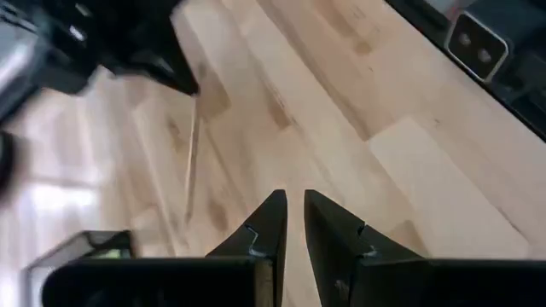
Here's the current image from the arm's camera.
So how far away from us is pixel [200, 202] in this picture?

12 in.

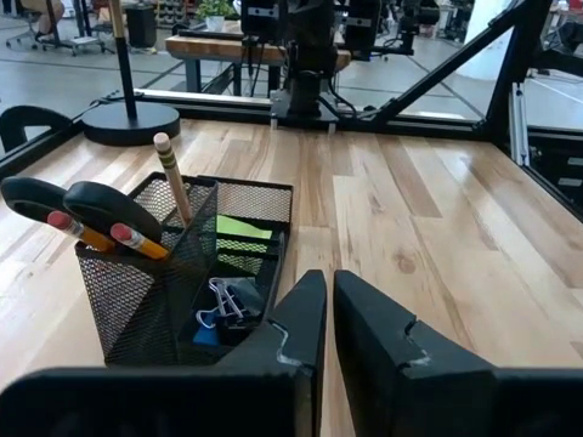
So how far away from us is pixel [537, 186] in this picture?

23 in.

